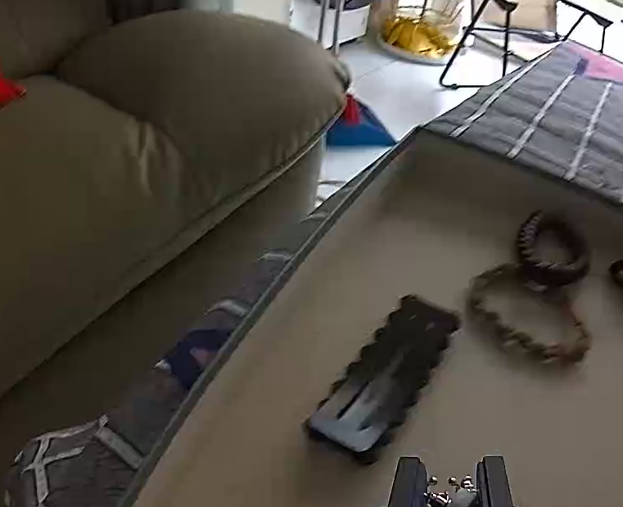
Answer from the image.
point (322, 345) camera distance (cm) = 19.4
camera range to point (324, 36) (cm) = 126.7
estimated 3D distance, point (586, 192) to point (324, 36) (cm) = 116.4
depth at point (489, 270) (cm) = 22.2
real distance point (26, 354) to point (177, 355) (cm) = 30.4
range to point (367, 432) (cm) = 15.9
depth at point (26, 354) (cm) = 41.3
depth gap point (586, 192) vs point (177, 355) (cm) = 4.3
